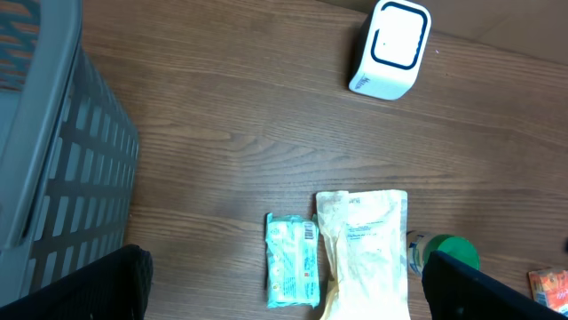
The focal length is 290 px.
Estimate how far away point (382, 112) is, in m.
0.478
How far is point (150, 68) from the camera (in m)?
0.425
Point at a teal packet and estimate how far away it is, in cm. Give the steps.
Pixel: (293, 231)
Endpoints: (267, 260), (316, 260)
Apparent size = 316 - 267 = 49 px
Physical size ≈ 6.7 cm
Depth = focal length · physical size / apparent size = 290 · 6.7 / 49 = 39.7 cm
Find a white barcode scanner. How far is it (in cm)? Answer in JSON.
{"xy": [395, 29], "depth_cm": 41.4}
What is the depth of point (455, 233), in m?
0.468
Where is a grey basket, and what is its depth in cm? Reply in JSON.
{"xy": [69, 134], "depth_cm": 18.4}
